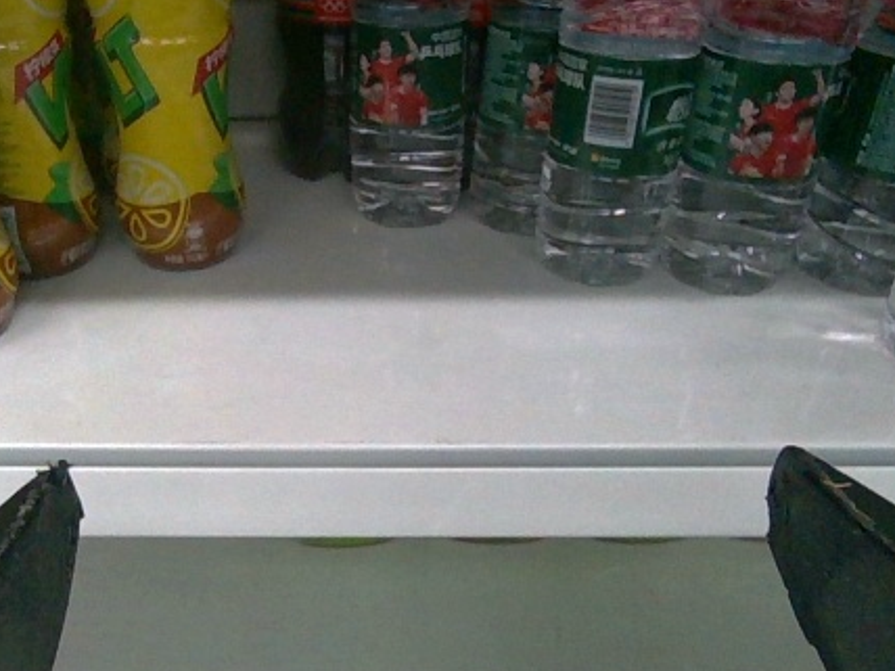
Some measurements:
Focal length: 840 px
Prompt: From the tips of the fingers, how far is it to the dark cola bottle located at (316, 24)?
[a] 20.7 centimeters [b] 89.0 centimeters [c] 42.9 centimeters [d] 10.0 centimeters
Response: [c]

